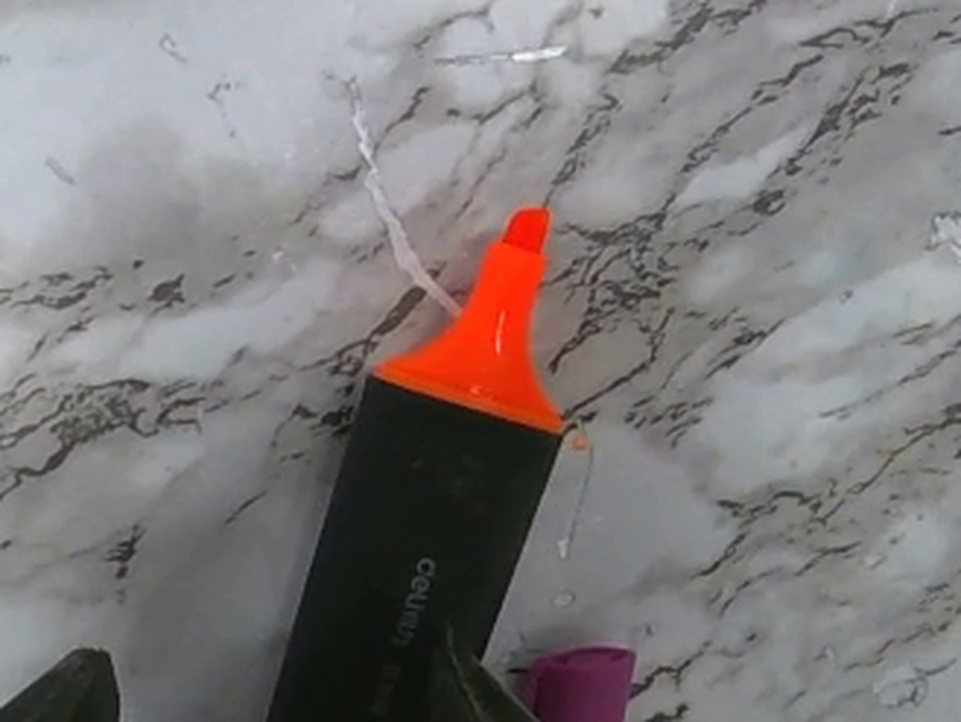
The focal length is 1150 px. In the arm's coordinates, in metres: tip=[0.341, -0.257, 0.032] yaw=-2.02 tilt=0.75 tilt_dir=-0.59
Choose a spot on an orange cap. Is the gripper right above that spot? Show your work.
Orange cap: pixel (474, 369)
Spot straight below the gripper: (267, 658)
Offset right in the picture ≈ 0.027 m
Offset up in the picture ≈ 0.039 m
Picture right, in the arm's axes = (cos(yaw), sin(yaw)) = (cos(-2.02), sin(-2.02)) = (-0.434, -0.901)
Picture up, in the arm's axes = (-sin(yaw), cos(yaw)) = (0.901, -0.434)
Move = offset right · picture right + offset up · picture up = 0.027 · (-0.434, -0.901) + 0.039 · (0.901, -0.434) = (0.023, -0.041) m
Target = tip + move = (0.341, -0.257) + (0.023, -0.041) = (0.364, -0.298) m
Length of the move = √(0.023² + (-0.041)²) = 0.047 m
Lined up (within 0.02 m)? 0.047 ≥ 0.02, so no
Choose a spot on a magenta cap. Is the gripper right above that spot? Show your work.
Magenta cap: pixel (579, 691)
Spot straight below the gripper: (267, 658)
Offset right in the picture ≈ 0.045 m
Offset up in the picture ≈ -0.006 m
Picture right, in the arm's axes = (cos(yaw), sin(yaw)) = (cos(-2.02), sin(-2.02)) = (-0.434, -0.901)
Picture up, in the arm's axes = (-sin(yaw), cos(yaw)) = (0.901, -0.434)
Move = offset right · picture right + offset up · picture up = 0.045 · (-0.434, -0.901) + (-0.006) · (0.901, -0.434) = (-0.025, -0.038) m
Target = tip + move = (0.341, -0.257) + (-0.025, -0.038) = (0.316, -0.295) m
Length of the move = √((-0.025)² + (-0.038)²) = 0.045 m
Lined up (within 0.02 m)? 0.045 ≥ 0.02, so no
